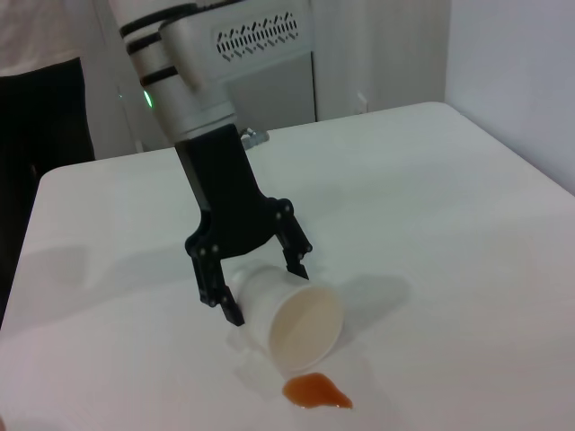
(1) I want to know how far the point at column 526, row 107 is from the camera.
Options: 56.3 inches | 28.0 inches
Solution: 28.0 inches
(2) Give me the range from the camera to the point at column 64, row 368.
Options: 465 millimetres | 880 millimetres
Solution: 465 millimetres
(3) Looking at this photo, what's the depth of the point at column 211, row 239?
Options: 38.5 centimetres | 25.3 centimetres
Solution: 38.5 centimetres
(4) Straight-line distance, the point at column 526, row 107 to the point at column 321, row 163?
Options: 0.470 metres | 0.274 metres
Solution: 0.274 metres
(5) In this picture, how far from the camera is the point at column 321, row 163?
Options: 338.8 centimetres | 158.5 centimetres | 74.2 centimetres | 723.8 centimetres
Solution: 74.2 centimetres
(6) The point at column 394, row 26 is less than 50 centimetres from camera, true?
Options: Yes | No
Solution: No
